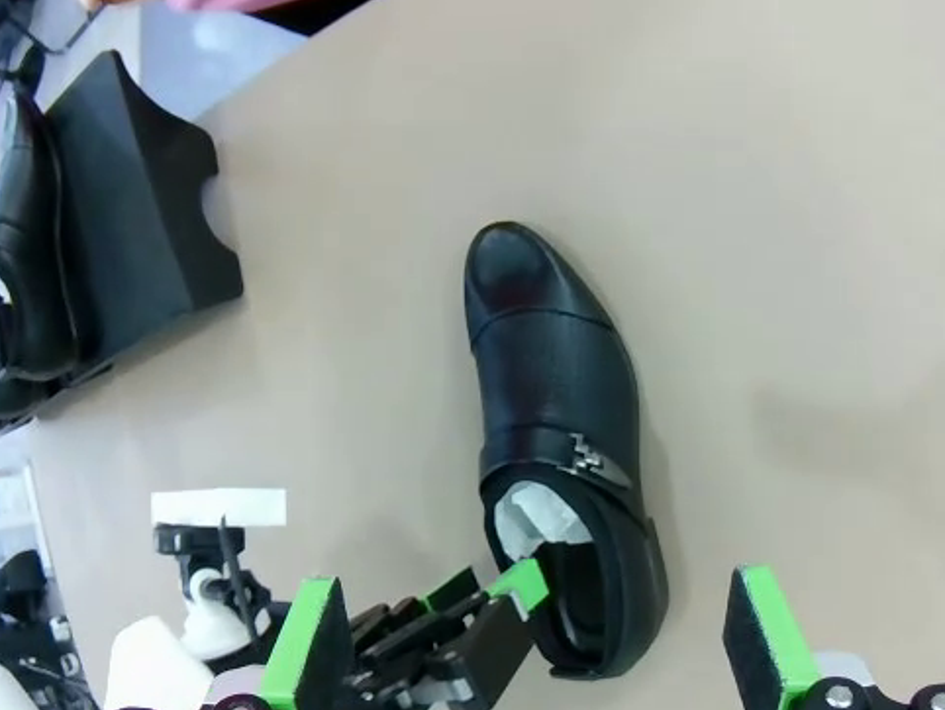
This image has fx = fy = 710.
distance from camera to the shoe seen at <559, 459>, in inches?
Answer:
14.2in from the camera.
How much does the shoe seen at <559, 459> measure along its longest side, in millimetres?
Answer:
Around 266mm long.
